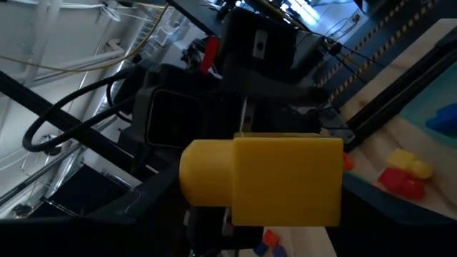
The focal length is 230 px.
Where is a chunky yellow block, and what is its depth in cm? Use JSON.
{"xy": [268, 175], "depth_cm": 8.2}
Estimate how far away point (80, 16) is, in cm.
337.4
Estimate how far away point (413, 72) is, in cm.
49.8
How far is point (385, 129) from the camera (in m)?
0.490
